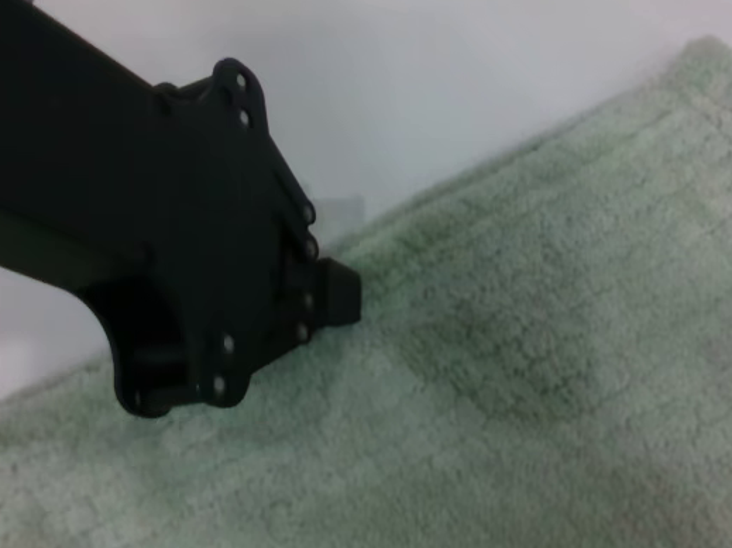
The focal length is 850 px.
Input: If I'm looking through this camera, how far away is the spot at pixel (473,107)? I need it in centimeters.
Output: 29.0 cm
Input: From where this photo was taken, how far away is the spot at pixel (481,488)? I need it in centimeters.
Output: 22.0 cm
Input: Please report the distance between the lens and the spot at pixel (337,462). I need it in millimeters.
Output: 227 mm
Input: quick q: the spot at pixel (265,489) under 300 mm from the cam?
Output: Yes
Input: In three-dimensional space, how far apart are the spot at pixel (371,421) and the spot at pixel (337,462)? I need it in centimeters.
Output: 1.4 cm
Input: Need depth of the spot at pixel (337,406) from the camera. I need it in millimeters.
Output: 235 mm
